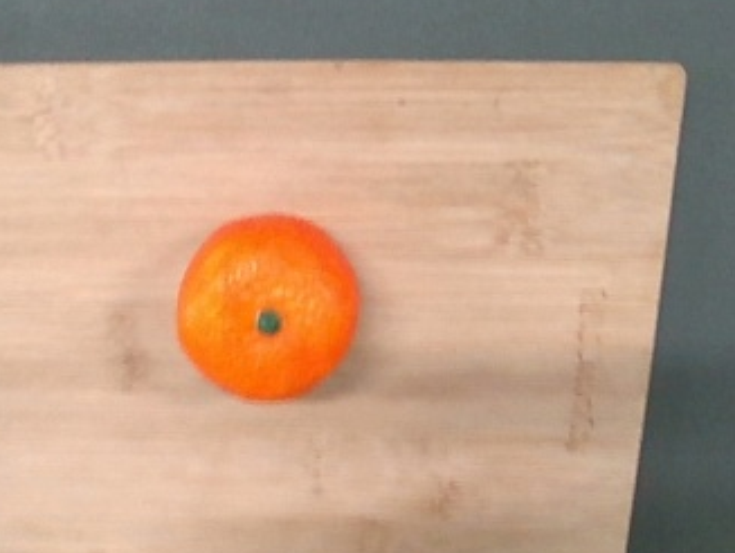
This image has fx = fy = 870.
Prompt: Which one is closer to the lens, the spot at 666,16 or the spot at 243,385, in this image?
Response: That's the spot at 243,385.

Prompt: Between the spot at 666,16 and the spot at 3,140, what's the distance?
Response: Around 25.6 cm, point to point.

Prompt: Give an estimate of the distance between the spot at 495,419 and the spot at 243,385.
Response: roughly 11.7 cm

